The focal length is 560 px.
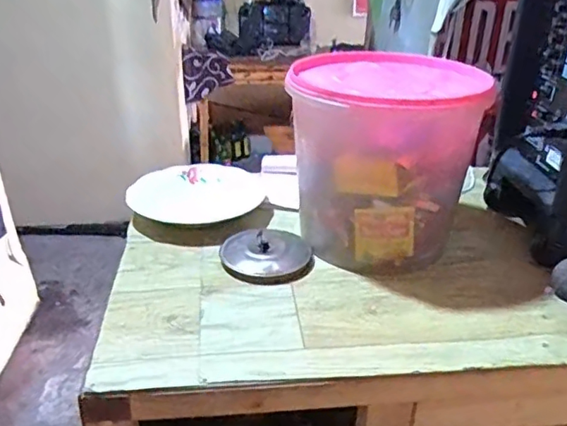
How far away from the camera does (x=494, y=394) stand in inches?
23.53

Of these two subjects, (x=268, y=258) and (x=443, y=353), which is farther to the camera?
(x=268, y=258)

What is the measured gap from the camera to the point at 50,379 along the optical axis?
1904 mm

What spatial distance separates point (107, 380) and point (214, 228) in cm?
34.1

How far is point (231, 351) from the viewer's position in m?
0.60

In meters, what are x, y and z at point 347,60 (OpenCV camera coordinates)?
(0.089, -0.213, 0.785)

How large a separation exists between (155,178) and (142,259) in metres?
0.20

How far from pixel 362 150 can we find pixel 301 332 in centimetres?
23.5

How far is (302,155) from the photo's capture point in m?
0.75

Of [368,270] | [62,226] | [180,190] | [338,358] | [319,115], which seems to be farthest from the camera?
[62,226]

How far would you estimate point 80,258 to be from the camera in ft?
8.75

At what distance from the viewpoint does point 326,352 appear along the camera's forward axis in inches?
23.66

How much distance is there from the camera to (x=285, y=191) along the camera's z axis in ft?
3.29

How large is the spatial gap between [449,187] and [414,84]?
17.4cm

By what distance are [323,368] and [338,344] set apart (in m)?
0.04

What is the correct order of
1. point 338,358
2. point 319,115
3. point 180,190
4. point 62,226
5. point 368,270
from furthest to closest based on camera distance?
point 62,226 → point 180,190 → point 368,270 → point 319,115 → point 338,358

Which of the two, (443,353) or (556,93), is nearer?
(443,353)

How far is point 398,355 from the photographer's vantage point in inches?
23.52

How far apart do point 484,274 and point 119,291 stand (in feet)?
1.56

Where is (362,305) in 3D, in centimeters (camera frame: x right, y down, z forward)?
(9.6, 11.2, 67.8)

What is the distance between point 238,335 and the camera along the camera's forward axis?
62.5 cm

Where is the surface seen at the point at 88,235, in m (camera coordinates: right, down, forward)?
(-0.979, 0.115, 2.825)
